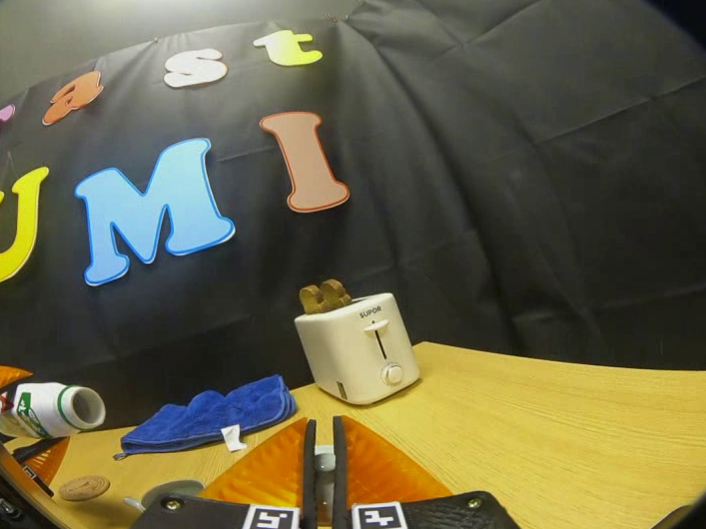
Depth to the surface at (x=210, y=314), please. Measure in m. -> 0.636 metres
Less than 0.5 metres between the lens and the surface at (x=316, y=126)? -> no
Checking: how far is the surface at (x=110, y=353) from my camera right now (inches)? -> 21.3 inches
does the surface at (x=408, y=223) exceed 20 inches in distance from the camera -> yes
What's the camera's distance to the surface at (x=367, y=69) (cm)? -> 96.9 centimetres
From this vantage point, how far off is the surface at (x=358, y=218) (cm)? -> 82.3 centimetres
